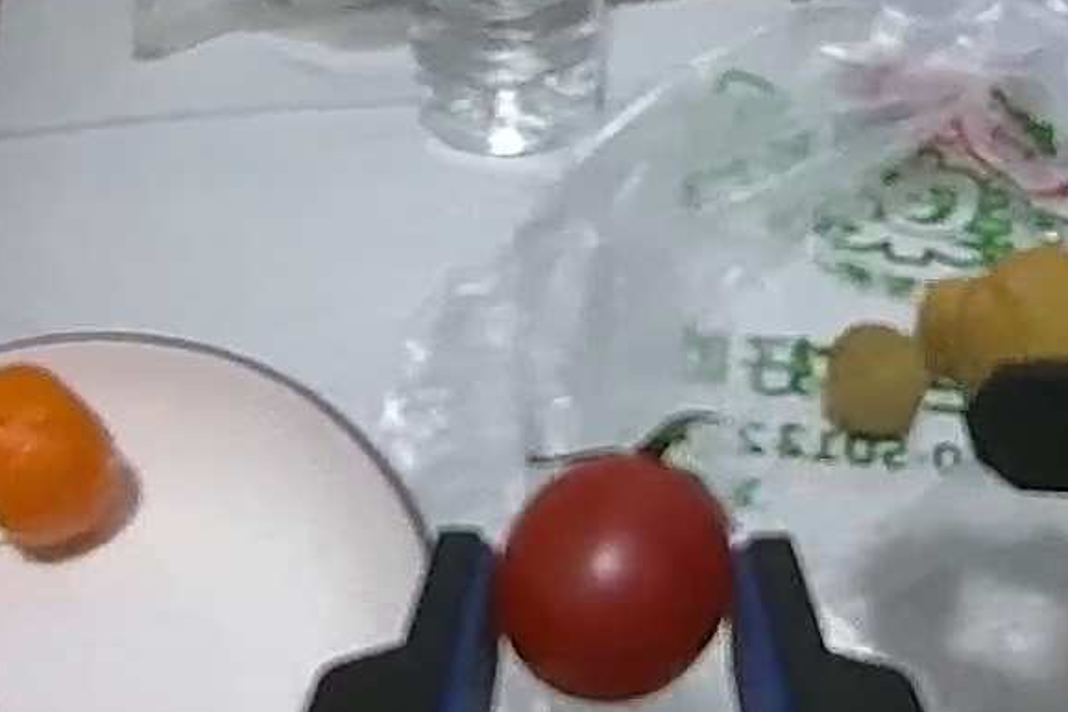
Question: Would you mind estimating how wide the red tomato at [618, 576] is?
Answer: 0.024 m

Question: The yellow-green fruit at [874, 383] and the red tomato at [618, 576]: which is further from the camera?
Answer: The yellow-green fruit

